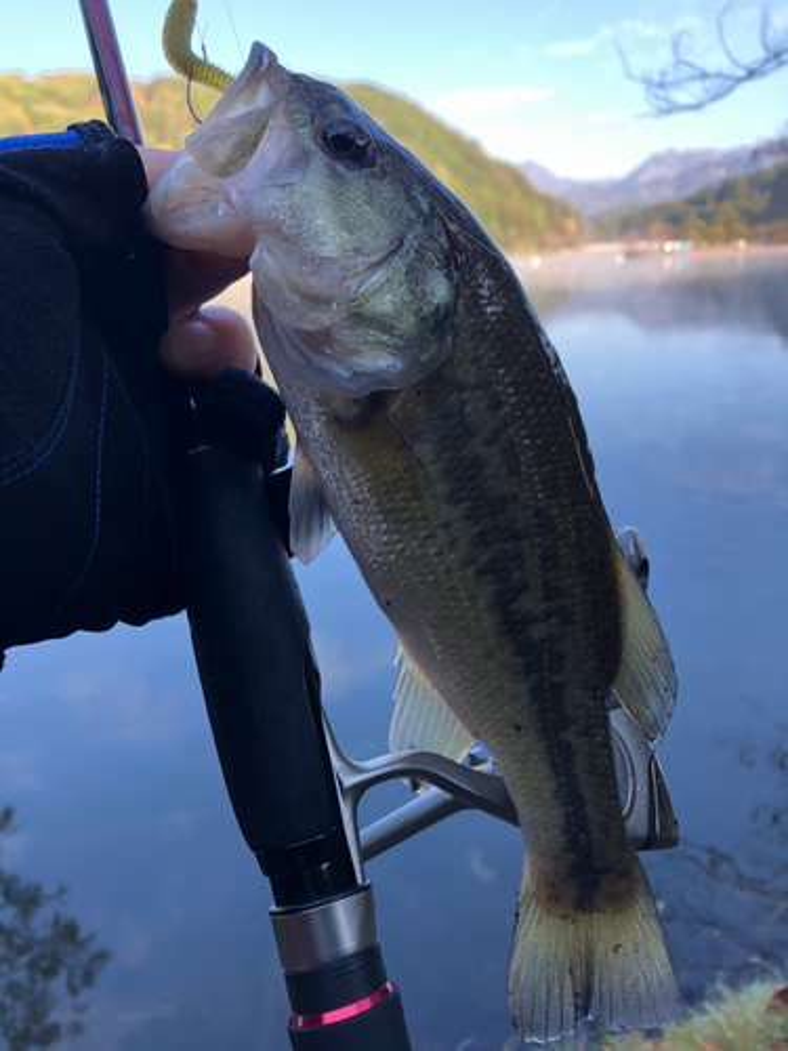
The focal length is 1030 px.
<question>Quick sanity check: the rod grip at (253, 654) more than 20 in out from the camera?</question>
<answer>Nope.</answer>
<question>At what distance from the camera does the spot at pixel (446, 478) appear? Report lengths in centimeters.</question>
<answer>27.8 cm.</answer>
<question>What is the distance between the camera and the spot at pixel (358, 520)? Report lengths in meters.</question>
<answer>0.283 m.</answer>
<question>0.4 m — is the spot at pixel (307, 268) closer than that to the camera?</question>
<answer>Yep.</answer>
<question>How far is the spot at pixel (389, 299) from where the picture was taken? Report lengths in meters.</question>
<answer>0.275 m.</answer>
